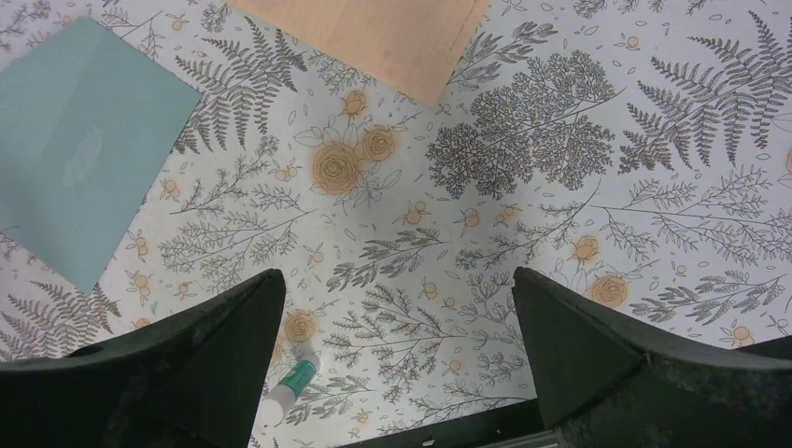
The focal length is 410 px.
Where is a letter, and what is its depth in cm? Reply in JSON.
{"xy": [374, 37], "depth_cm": 32.6}
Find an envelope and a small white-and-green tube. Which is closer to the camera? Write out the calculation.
Envelope: at (79, 149), depth ~ 36.8 cm
Small white-and-green tube: at (291, 383), depth ~ 30.6 cm
Comparison: 30.6 < 36.8
Closer: small white-and-green tube
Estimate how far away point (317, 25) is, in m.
0.33
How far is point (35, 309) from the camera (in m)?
0.39
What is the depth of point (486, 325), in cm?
33.6
